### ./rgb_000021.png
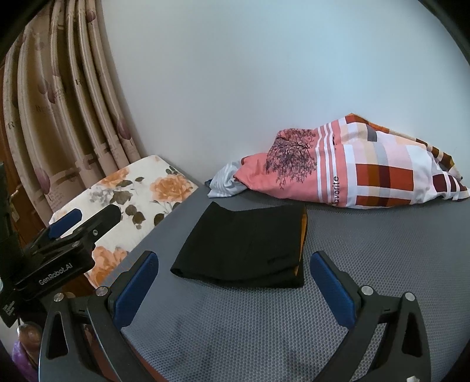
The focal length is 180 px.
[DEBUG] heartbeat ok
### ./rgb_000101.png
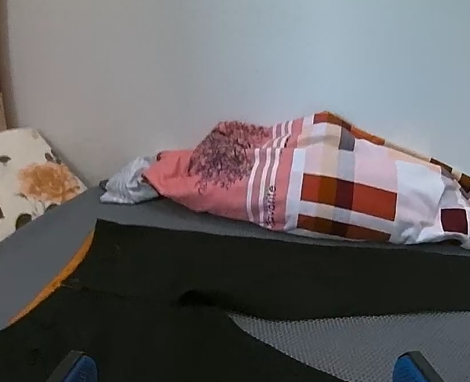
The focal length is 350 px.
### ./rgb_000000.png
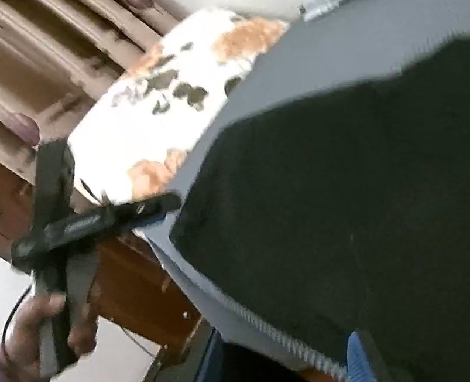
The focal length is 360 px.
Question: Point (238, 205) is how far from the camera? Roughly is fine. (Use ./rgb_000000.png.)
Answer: 32 centimeters

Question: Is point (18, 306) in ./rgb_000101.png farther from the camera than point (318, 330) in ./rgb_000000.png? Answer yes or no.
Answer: Yes

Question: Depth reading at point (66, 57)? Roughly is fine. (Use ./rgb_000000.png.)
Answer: 97 centimeters

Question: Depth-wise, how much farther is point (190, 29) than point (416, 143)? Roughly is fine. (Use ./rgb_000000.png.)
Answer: 72 centimeters

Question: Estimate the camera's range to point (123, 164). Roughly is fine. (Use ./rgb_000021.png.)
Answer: 84 centimeters

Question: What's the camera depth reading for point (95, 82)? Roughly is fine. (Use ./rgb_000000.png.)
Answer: 101 centimeters

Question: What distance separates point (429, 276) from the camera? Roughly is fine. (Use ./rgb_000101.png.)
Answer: 49 centimeters

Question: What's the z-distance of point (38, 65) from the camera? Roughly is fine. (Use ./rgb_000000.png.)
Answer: 100 centimeters

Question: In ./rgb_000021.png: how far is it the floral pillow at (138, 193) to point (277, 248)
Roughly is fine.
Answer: 57 centimeters

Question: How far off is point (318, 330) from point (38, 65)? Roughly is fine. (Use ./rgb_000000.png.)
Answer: 118 centimeters

